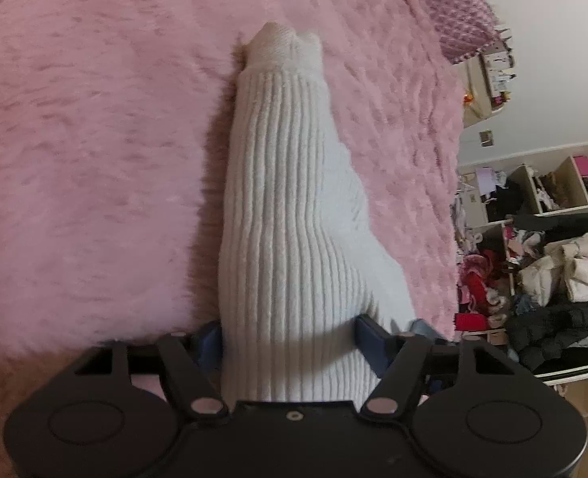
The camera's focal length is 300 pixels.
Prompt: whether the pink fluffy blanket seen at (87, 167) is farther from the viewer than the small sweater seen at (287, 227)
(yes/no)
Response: No.

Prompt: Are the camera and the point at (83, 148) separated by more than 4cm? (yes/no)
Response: Yes.

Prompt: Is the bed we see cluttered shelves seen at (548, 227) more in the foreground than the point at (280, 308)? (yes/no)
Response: No.

